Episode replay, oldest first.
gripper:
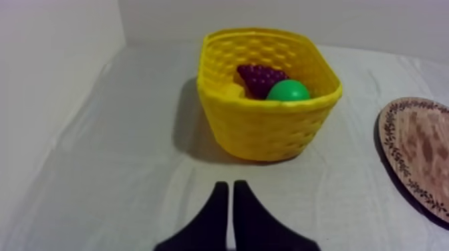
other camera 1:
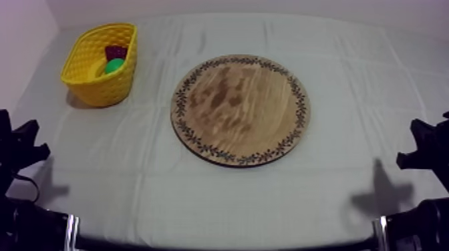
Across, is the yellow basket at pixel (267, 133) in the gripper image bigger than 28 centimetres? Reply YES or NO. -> NO
